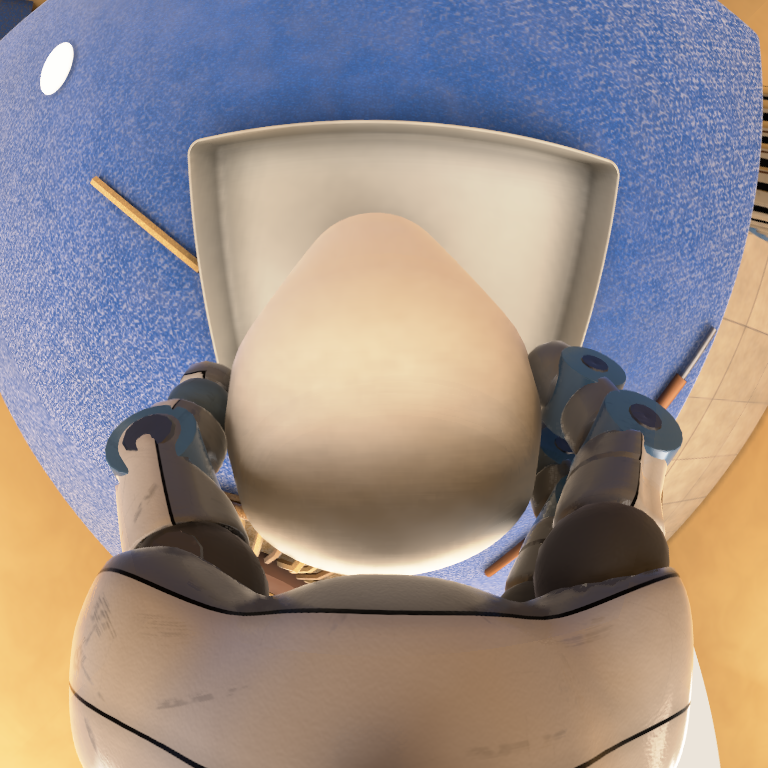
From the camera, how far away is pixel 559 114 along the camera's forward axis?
0.684 ft

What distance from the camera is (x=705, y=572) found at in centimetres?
146.4

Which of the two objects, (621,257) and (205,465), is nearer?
(205,465)

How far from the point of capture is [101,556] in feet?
3.375

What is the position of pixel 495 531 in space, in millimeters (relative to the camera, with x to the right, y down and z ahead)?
(33, 44, 93)

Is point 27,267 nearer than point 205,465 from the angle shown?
No

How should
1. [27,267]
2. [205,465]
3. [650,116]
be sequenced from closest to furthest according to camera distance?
[205,465], [650,116], [27,267]

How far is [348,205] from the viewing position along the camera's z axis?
268mm

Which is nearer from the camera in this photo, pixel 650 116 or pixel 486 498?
pixel 486 498

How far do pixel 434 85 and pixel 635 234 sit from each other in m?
0.235

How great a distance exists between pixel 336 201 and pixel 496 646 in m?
0.305

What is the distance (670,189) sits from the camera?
0.740 feet

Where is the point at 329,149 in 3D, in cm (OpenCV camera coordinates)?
(-4.5, -19.5, 24.0)

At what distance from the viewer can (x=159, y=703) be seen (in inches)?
0.81

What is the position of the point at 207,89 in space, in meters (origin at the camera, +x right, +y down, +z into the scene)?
(-0.159, -0.265, 0.203)

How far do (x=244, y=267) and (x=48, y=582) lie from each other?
56.85 inches

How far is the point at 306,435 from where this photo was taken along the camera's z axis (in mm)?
69

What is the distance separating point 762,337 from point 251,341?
2.160 m

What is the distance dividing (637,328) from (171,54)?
1.848 ft

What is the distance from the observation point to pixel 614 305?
30.4cm

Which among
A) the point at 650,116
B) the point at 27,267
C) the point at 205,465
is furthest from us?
the point at 27,267

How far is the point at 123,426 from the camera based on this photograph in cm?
7.3
